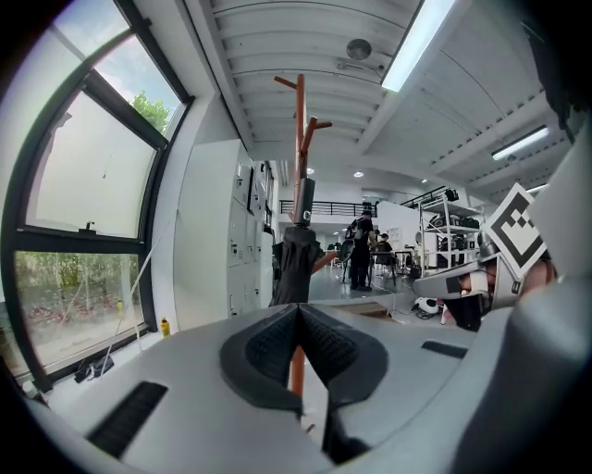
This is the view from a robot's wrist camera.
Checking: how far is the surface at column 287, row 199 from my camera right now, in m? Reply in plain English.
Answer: The z-distance from the camera to the surface at column 287, row 199 is 6.691 m.
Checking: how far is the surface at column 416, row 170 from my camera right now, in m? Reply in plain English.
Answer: The z-distance from the camera to the surface at column 416, row 170 is 2.211 m.
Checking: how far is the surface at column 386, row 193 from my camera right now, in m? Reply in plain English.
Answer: The z-distance from the camera to the surface at column 386, row 193 is 5.372 m.
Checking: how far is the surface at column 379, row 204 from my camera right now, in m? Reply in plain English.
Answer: The z-distance from the camera to the surface at column 379, row 204 is 5.283 m.
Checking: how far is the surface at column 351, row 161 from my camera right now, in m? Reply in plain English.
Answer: The z-distance from the camera to the surface at column 351, row 161 is 2.143 m.
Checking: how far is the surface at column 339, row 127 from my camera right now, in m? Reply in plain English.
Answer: The z-distance from the camera to the surface at column 339, row 127 is 1.755 m.
